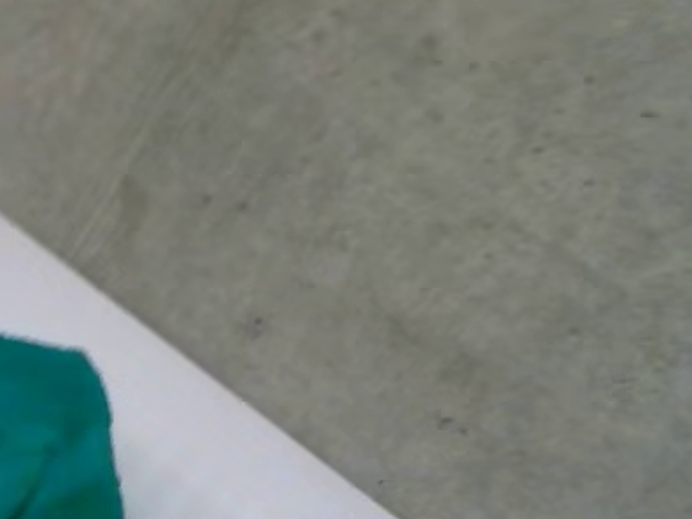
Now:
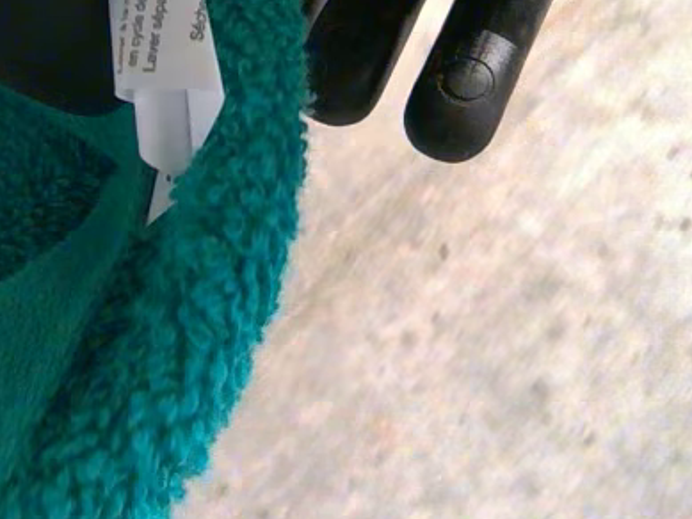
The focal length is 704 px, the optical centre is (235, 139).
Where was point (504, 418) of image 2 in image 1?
[406, 72]
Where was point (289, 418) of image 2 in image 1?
[242, 129]
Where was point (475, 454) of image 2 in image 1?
[390, 106]
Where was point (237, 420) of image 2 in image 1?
[201, 144]
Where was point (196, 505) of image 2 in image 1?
[190, 217]
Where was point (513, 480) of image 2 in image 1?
[422, 115]
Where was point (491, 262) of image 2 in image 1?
out of view
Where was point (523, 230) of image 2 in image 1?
out of view
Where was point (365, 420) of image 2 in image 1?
[301, 109]
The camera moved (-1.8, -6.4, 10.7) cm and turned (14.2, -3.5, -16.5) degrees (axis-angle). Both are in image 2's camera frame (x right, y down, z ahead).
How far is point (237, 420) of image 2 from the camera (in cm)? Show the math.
Same point in image 1: (201, 144)
Lens distortion: small
With the camera's turn undone = (201, 144) rotated by (-14.2, 3.5, 16.5) degrees = (218, 316)
Parallax in y = 316 - 420 = -104 px
Pixels from centre = 316 - 139 = 177 px
Depth = (focal length * move down - pixels from centre * move ahead) / parallax = (704 * (-6.4) - 177 * 10.7) / (-104) = (-4505.6 - 1893.9) / (-104) = -6399.5 / (-104) = 61.5 cm
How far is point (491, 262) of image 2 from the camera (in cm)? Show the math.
Same point in image 1: out of view, so can't triangulate
Estimated depth ≈ 58.1 cm
